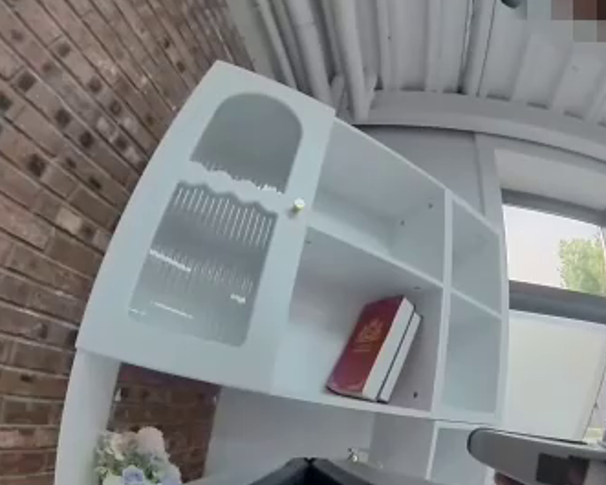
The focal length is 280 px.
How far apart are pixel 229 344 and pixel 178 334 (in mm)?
78

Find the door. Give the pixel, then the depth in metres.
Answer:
[205,258], 0.440 metres

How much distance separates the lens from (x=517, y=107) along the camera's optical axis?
1.331 metres

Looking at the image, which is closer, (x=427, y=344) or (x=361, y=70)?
(x=427, y=344)

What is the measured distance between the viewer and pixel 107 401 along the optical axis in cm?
43.8

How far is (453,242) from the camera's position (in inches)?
37.10

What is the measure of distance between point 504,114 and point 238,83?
1.453 metres

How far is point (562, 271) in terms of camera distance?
1261mm

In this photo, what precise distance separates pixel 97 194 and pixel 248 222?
0.411 m

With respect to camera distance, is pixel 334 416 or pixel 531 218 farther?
pixel 531 218

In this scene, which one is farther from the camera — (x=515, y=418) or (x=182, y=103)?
(x=515, y=418)

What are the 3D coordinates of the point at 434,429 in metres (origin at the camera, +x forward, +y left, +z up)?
(0.484, -0.301, -0.405)

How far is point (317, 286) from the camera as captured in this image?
756 mm

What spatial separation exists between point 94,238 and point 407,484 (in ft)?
2.449

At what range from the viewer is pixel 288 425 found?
91.1 cm

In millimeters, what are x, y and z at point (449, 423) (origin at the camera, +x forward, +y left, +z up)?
(517, -361, -420)

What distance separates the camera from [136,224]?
1.352ft

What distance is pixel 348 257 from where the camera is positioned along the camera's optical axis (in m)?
0.616
